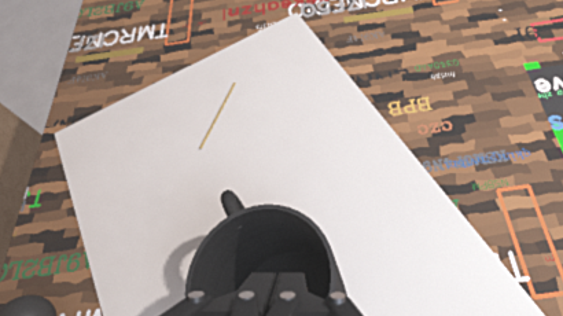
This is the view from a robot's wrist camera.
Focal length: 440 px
Measured against the claw, the mug lies left.
Depth-wise, along the approach, the mug lies in front of the fingers by 18.6 centimeters.
Straight-line range from the fingertips to the driver bit: 30.8 centimeters.
The spot at pixel <102, 206> is positioned to the gripper's left.
